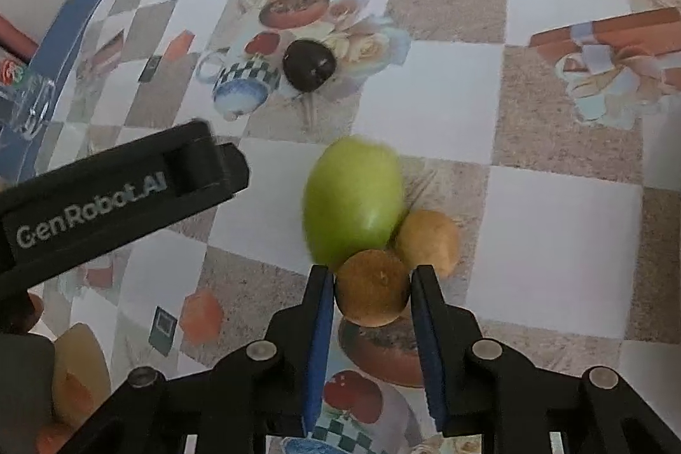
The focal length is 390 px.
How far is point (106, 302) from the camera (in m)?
0.208
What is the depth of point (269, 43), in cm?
22.4
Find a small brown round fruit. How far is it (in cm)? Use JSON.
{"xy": [371, 292], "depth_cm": 11.7}
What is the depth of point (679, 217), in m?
0.119
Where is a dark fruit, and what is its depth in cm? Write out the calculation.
Position in the image: (307, 62)
Edges: (288, 82), (324, 46)
Size in pixels = sqrt((324 - 288)^2 + (82 - 46)^2) = 51 px
Physical size ≈ 2.5 cm
Depth = focal length * physical size / size in pixels = 390 * 2.5 / 51 = 19.1 cm
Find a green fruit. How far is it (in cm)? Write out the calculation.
Position in the image: (353, 200)
Edges: (303, 202), (403, 202)
Size in pixels = 403 - 303 = 100 px
Physical size ≈ 3.6 cm
Depth = focal length * physical size / size in pixels = 390 * 3.6 / 100 = 14.0 cm
